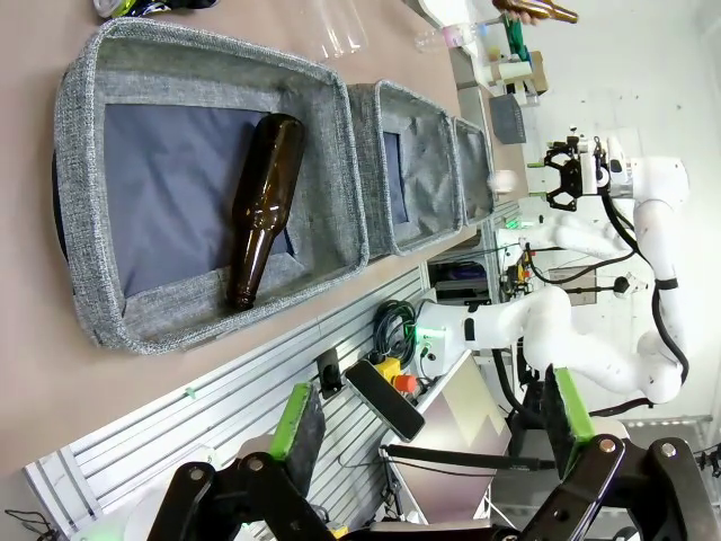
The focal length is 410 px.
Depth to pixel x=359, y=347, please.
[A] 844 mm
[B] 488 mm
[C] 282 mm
A
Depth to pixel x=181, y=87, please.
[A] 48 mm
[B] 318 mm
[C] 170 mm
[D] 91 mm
B
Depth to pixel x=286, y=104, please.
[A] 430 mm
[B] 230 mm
A
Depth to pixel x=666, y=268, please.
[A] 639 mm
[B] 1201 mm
A
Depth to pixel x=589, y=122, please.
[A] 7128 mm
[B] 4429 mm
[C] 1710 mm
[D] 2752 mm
D
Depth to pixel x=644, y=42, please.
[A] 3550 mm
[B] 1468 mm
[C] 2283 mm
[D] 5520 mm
C
